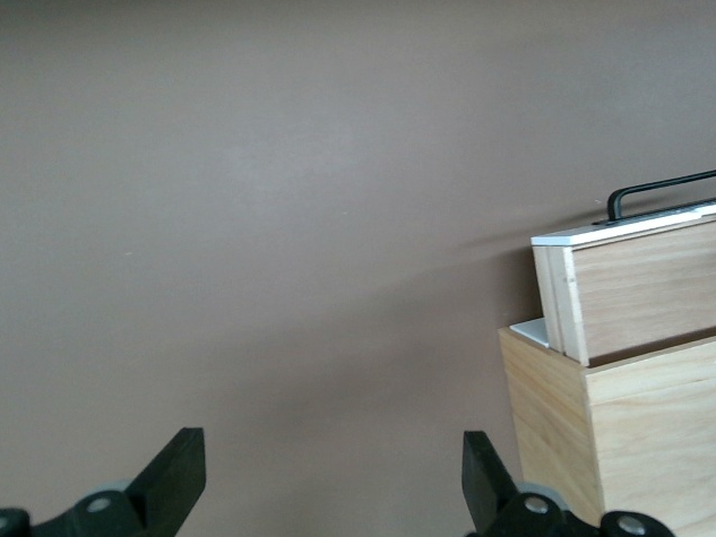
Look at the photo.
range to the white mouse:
No white mouse in view
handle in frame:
Yes
